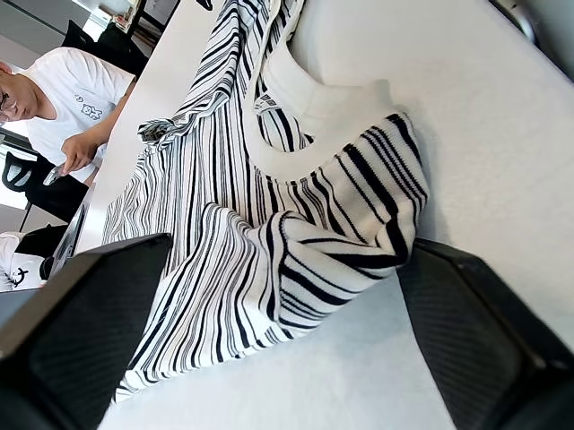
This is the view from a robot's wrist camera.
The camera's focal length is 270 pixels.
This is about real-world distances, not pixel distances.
measured distance the spot at pixel x=375, y=405 to the spot at pixel x=305, y=272 - 0.058 m.
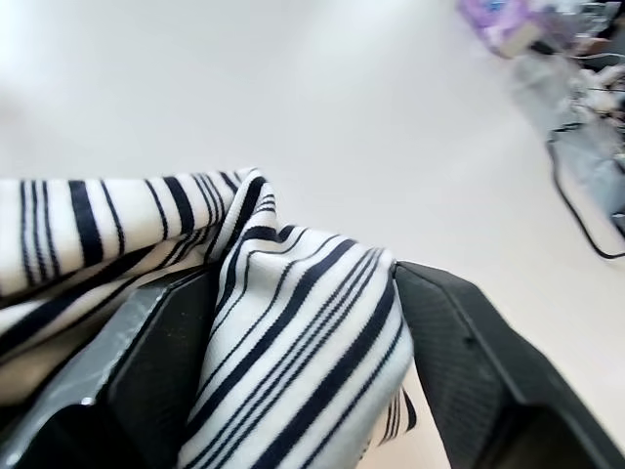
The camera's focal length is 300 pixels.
measured distance the spot at pixel x=79, y=278 to the spot at pixel x=303, y=420 - 0.062 m.
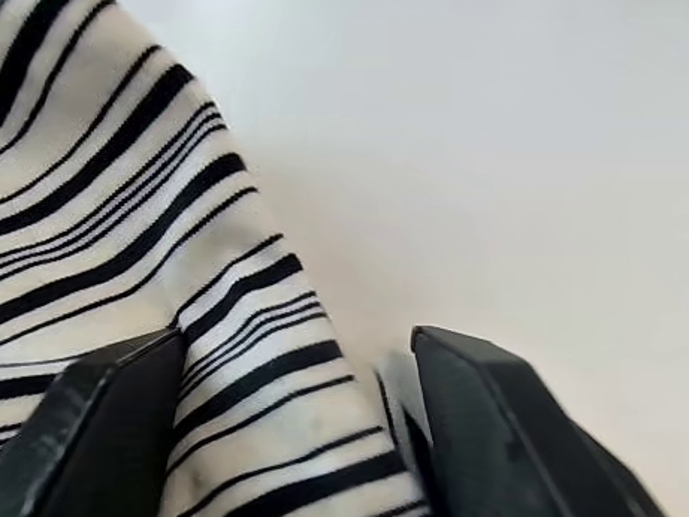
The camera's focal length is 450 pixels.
measured distance the spot at pixel x=33, y=278 to the spot at pixel x=87, y=144 - 0.036 m.
